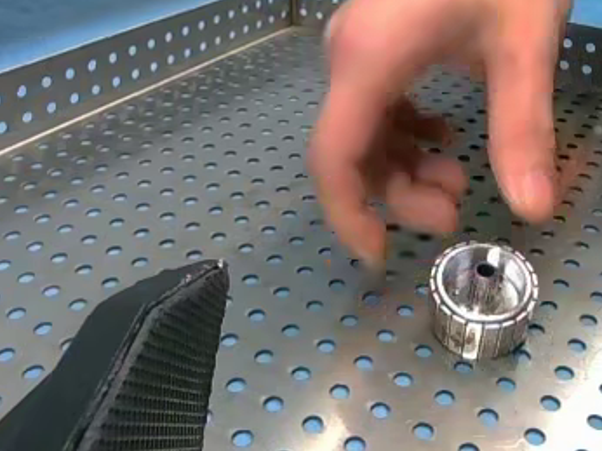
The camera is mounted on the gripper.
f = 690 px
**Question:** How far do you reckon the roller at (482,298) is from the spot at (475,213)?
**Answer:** 74 mm

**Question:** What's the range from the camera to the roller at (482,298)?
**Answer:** 235 mm

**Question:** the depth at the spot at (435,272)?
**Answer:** 241 mm

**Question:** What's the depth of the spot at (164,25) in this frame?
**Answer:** 424 mm

